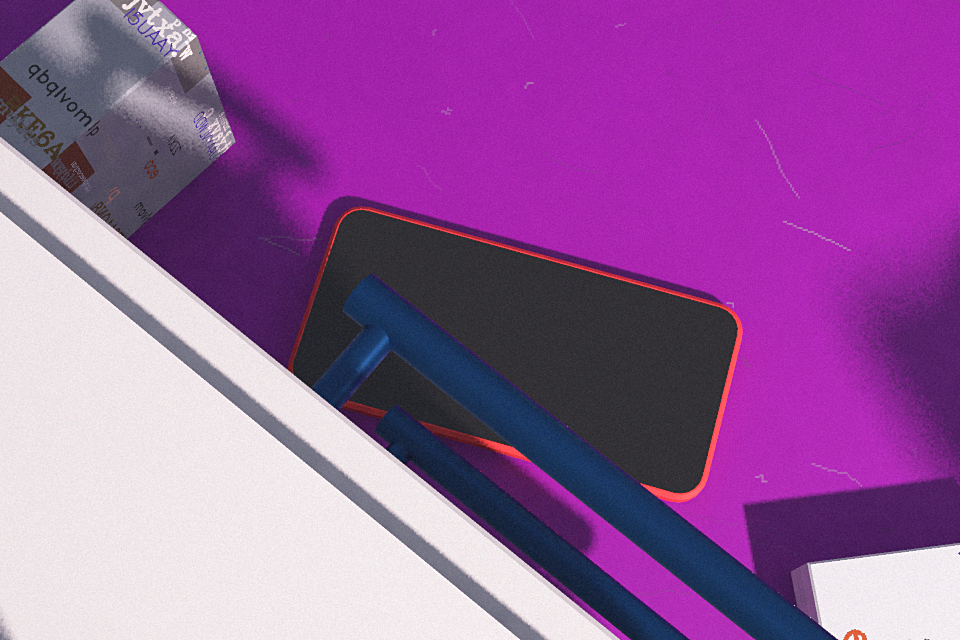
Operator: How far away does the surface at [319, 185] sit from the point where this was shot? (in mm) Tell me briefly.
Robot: Estimated at 542 millimetres.
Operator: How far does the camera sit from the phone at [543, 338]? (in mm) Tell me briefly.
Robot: Depth: 518 millimetres.
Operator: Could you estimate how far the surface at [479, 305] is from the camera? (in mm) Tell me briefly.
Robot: Estimated at 521 millimetres.
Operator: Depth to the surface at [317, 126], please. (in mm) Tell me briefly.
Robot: About 549 millimetres.
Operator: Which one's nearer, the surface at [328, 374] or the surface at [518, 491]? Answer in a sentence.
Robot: The surface at [328, 374] sits closer.
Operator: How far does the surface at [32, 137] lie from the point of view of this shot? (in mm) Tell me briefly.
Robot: 453 millimetres.
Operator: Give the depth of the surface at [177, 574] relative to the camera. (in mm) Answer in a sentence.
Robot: The camera is 239 millimetres from the surface at [177, 574].
